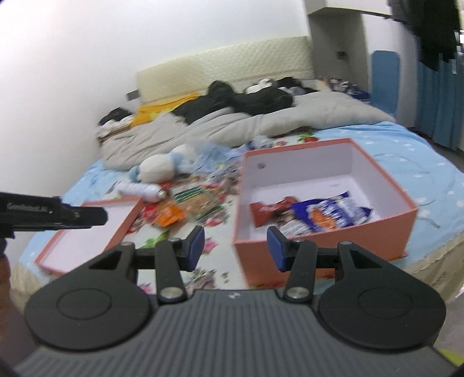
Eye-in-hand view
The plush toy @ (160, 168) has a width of 10 cm.
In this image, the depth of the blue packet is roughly 40 cm.
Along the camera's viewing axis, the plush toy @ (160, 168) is 69 cm out.
